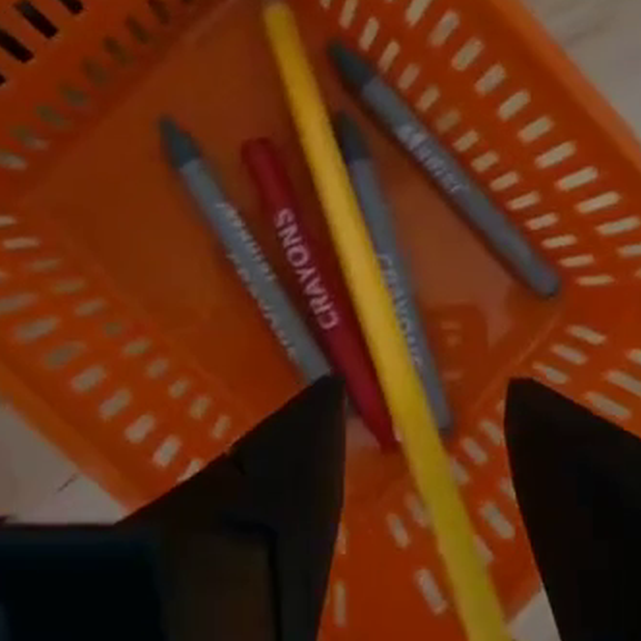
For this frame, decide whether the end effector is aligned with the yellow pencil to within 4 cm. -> yes
